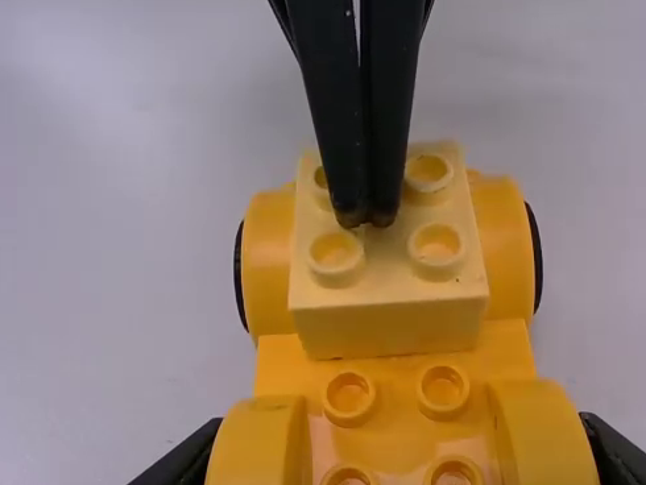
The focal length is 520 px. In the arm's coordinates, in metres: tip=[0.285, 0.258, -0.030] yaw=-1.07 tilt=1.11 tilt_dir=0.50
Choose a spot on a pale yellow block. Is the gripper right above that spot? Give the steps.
Pale yellow block: at (386, 319)
Spot straight below the gripper: (402, 445)
Error right in the picture ≈ -0.001 m
Error up in the picture ≈ 0.014 m
Picture right, in the arm's axes = (cos(yaw), sin(yaw)) = (cos(-1.07), sin(-1.07)) = (0.480, -0.877)
Picture up, in the arm's axes = (-sin(yaw), cos(yaw)) = (0.877, 0.480)
Move = error right × picture right + error up × picture up = -0.001 × (0.480, -0.877) + 0.014 × (0.877, 0.480) = (0.012, 0.008) m
Target = tip + move = (0.285, 0.258) + (0.012, 0.008) = (0.297, 0.266) m
Distance to move = √(0.012² + 0.008²) = 0.014 m
Lined up (within 0.02 m)? 0.014 < 0.02, so yes
